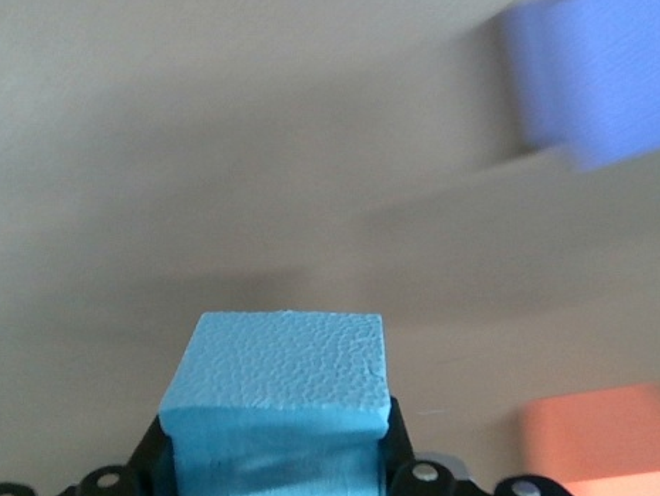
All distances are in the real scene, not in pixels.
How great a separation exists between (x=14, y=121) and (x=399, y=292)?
0.203m

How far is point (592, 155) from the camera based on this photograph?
0.193 m

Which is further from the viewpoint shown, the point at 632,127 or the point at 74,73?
the point at 74,73

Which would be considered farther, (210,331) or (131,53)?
(131,53)

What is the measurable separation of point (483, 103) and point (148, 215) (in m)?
0.167

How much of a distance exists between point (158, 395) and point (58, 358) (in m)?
0.058

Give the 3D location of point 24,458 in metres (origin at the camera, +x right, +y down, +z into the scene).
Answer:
(-0.183, 0.126, 0.328)

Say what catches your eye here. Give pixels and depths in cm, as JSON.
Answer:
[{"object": "blue block", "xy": [276, 429], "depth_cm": 13.3}]

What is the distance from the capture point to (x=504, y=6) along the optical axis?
22.8cm

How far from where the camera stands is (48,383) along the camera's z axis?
0.307 metres

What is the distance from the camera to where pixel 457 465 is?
0.325 meters

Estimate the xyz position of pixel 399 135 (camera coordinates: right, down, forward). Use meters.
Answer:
(0.032, -0.052, 0.251)

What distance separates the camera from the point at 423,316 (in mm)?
288

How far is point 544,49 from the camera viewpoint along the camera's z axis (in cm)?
21.6

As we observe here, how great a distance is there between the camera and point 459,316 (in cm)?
28.8

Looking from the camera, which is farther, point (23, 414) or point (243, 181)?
point (23, 414)

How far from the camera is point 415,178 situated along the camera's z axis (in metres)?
0.259

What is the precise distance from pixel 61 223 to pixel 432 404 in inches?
8.58
